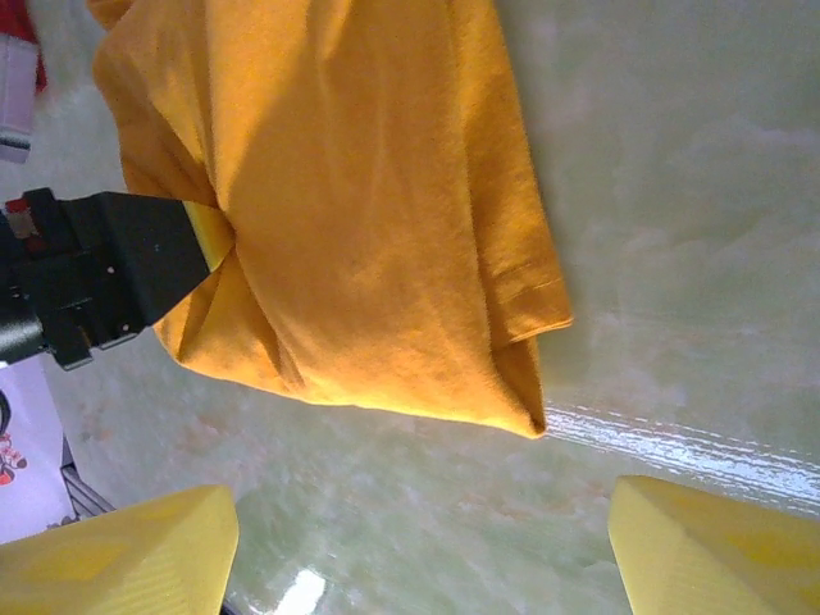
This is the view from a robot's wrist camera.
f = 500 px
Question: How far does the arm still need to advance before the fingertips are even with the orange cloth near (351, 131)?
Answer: 0.113 meters or so.

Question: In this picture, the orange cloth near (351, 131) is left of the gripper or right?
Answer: I'm going with left.

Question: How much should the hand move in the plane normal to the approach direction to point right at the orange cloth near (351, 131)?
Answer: The gripper should go 0.023 meters left and 0.055 meters up.

